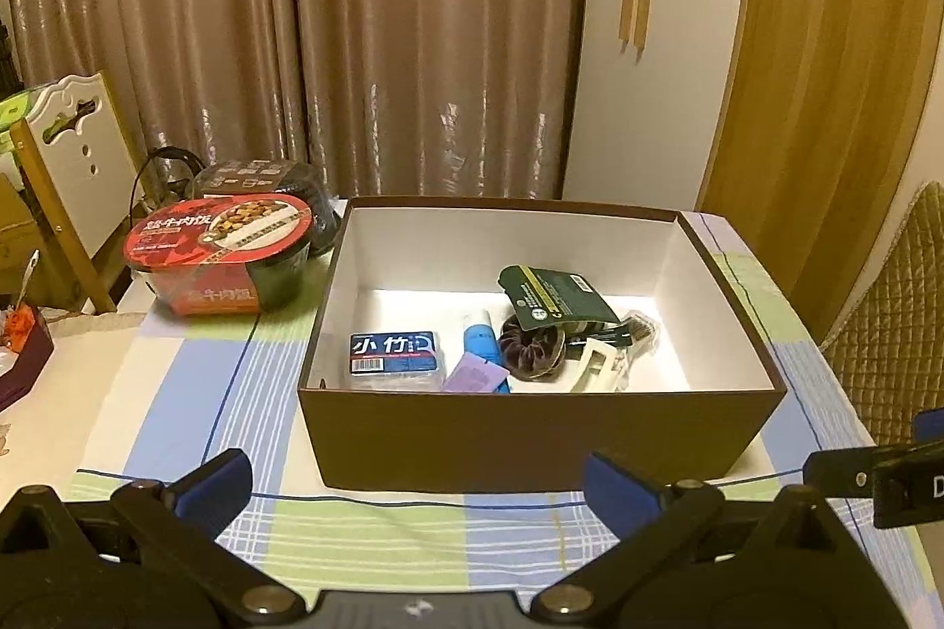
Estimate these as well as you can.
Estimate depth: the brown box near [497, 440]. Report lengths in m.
Roughly 0.321m

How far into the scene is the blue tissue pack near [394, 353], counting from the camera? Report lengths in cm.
Roughly 43.7cm

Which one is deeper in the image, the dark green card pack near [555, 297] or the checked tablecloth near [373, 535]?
The dark green card pack

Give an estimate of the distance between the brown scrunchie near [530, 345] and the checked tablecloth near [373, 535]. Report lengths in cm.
Roughly 21.5cm

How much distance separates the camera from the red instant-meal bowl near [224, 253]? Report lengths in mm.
Roughly 447mm

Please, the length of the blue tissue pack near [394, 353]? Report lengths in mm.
Roughly 76mm

